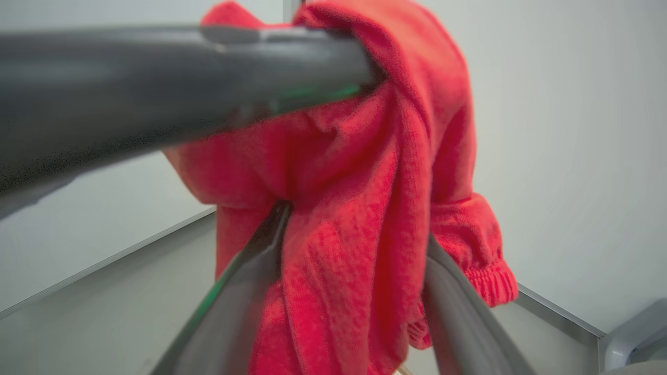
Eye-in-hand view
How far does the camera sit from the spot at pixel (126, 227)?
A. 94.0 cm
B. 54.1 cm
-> B
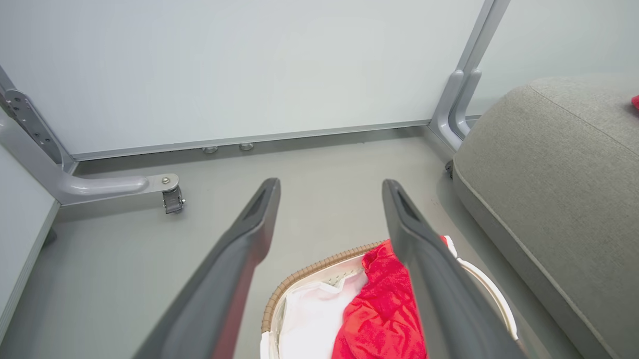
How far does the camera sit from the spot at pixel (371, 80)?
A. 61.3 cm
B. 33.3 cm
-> A
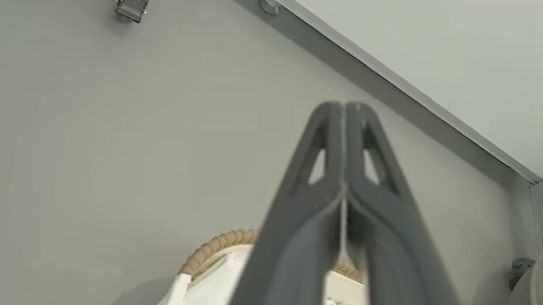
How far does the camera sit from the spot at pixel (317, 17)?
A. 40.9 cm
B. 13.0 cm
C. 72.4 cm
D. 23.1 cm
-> C
